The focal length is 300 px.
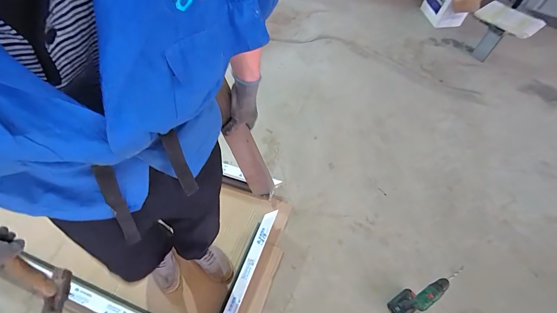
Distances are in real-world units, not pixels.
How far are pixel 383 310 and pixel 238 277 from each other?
59.4cm

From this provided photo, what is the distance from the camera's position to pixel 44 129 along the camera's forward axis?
244mm

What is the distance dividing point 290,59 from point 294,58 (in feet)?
0.093

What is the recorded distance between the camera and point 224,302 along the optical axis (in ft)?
3.725

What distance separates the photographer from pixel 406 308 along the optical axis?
47.37 inches

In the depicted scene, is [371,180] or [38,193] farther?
[371,180]

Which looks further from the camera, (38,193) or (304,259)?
(304,259)

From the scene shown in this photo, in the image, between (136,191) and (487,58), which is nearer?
(136,191)

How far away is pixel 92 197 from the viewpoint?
0.446m

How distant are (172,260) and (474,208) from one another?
4.898ft

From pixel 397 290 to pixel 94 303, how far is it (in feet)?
3.808

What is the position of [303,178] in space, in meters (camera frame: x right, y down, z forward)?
(0.127, 0.112, 1.571)

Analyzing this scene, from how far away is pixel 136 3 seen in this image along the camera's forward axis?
194 millimetres

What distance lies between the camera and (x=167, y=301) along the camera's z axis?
3.886 ft

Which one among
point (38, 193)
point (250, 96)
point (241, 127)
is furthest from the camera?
point (241, 127)

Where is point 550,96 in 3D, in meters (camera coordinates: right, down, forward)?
(1.718, -0.378, 2.021)

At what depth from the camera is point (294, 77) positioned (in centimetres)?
204.7

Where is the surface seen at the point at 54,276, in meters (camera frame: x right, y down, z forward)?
(-0.528, 0.282, 0.687)

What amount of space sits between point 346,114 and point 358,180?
49.7 centimetres

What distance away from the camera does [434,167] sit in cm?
172.6

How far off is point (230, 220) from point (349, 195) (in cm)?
59.0

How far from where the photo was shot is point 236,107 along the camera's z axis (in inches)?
27.00

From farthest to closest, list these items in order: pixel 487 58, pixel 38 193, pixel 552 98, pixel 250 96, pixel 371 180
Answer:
pixel 487 58 → pixel 552 98 → pixel 371 180 → pixel 250 96 → pixel 38 193
